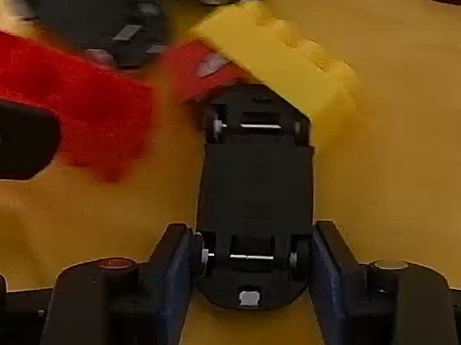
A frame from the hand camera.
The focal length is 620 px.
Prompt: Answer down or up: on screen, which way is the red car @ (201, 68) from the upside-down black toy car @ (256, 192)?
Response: up

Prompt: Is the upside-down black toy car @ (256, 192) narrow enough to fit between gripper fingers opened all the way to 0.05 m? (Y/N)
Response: Y

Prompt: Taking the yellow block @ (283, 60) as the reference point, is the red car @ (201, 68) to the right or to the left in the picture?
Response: left

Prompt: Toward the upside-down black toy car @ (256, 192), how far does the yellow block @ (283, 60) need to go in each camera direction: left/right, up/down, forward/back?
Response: left by 0.008 m, down by 0.031 m, back by 0.036 m

